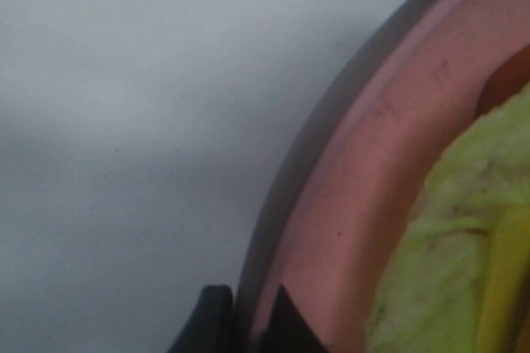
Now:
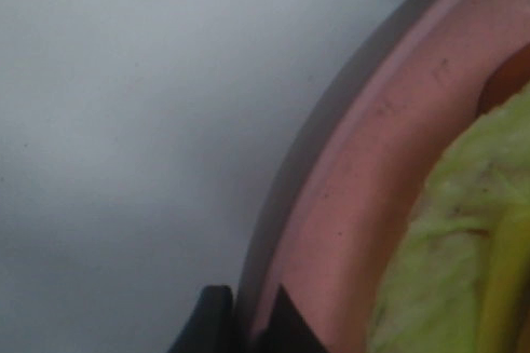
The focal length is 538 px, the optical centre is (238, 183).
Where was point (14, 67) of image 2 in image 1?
[69, 118]
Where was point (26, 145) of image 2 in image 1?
[97, 179]
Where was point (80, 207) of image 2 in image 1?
[155, 218]
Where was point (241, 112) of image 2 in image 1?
[272, 95]
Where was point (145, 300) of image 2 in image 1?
[231, 279]
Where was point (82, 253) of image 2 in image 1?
[168, 254]
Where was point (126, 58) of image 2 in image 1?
[159, 80]
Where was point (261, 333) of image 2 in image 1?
on the gripper
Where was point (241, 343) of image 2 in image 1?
on the gripper
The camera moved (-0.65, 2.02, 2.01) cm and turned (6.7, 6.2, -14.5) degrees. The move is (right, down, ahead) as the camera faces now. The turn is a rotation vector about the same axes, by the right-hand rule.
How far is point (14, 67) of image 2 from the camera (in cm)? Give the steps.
In image 1: (69, 118)
Lens distortion: small
Corrected for the turn = (69, 118) rotated by (-6.7, -6.2, 14.5) degrees = (20, 131)
Shift in y = 131 − 67 = 64 px
Pixels from centre = 131 − 183 = -52 px
Depth = (focal length × move down − pixels from centre × move ahead) / shift = (538 × 2.02 − (-52) × 2.01) / 64 = (1086.76 − (-104.52)) / 64 = 1191.28 / 64 = 18.6 cm
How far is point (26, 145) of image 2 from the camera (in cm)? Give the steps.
In image 1: (97, 179)
Lens distortion: small
Corrected for the turn = (97, 179) rotated by (-6.7, -6.2, 14.5) degrees = (31, 198)
Shift in y = 198 − 145 = 53 px
Pixels from centre = 198 − 183 = 15 px
Depth = (focal length × move down − pixels from centre × move ahead) / shift = (538 × 2.02 − 15 × 2.01) / 53 = (1086.76 − 30.15) / 53 = 1056.61 / 53 = 19.9 cm
